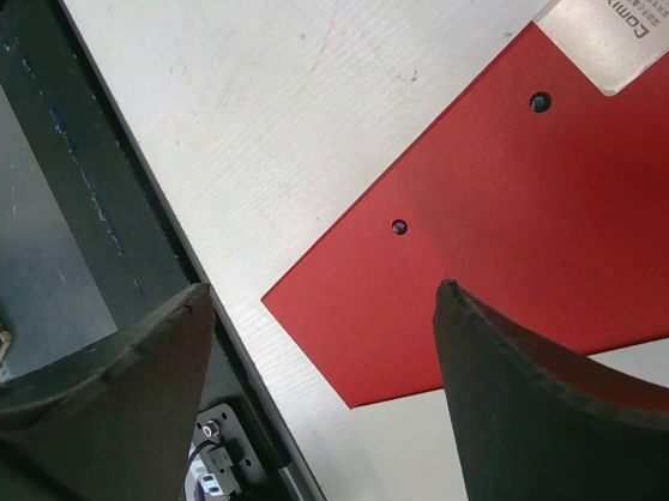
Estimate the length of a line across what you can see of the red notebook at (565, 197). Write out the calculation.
Real size ≈ 13.6 cm
Endpoints: (527, 26), (600, 352)
Size in the image = √((600 - 527)² + (352 - 26)²) = 334 px
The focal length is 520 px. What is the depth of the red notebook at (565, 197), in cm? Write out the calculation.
Distance = focal length × real size / size in the image = 520 × 13.6 / 334 = 21.2 cm
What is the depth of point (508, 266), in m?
0.229
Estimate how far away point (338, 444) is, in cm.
34.2
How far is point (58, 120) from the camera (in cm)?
46.1
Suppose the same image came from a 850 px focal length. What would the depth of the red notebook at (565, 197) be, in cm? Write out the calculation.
Distance = focal length × real size / size in the image = 850 × 13.6 / 334 = 34.6 cm
